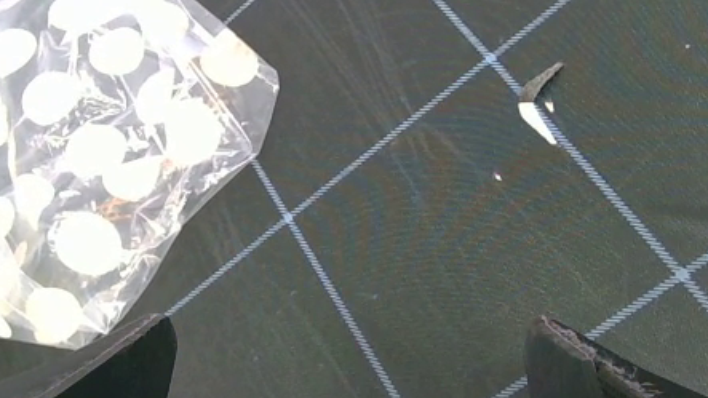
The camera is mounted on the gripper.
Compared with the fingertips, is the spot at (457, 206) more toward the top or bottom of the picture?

The spot at (457, 206) is closer to the top edge than the fingertips.

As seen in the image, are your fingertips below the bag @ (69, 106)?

Yes.

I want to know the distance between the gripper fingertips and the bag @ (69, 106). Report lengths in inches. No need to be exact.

Something like 9 inches.

